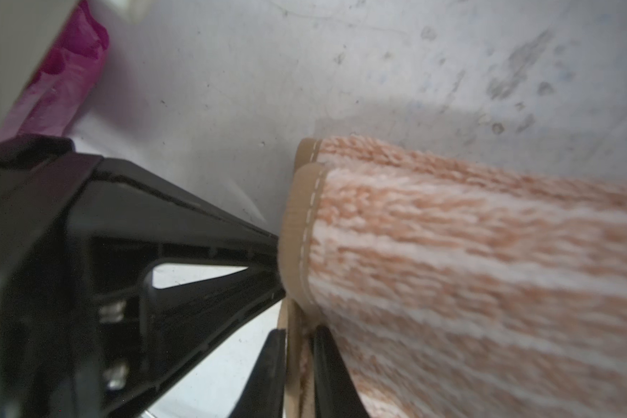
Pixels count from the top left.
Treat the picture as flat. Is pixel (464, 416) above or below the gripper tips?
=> below
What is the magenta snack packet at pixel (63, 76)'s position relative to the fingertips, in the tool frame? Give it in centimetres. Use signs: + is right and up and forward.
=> [-10.1, 8.8, 4.9]
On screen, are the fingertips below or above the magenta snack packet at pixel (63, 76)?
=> below
